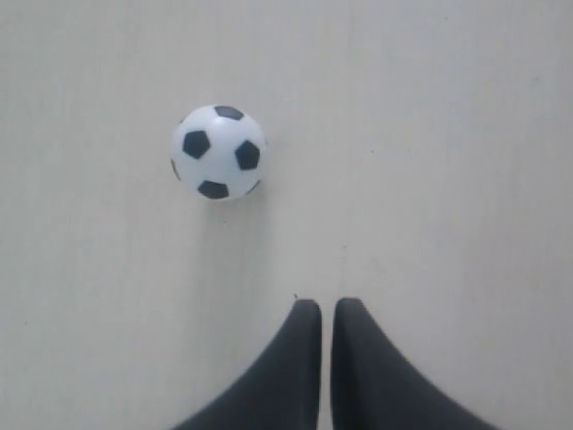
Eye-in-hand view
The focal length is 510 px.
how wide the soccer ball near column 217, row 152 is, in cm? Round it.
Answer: roughly 3 cm
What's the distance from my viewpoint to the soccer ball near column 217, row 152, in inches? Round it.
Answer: roughly 7 in
